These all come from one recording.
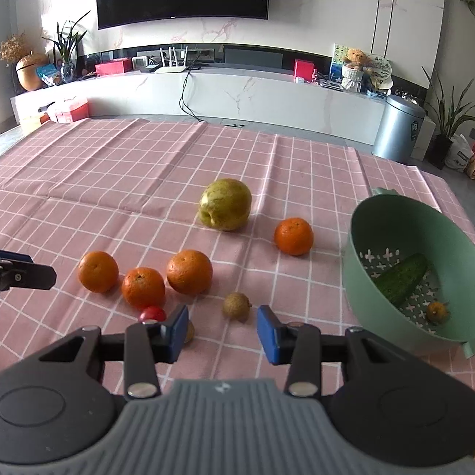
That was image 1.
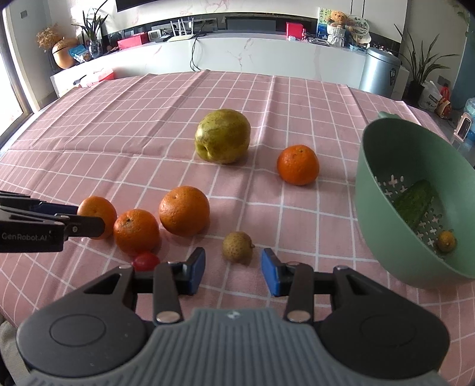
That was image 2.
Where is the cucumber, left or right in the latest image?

right

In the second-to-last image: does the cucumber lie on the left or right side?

right

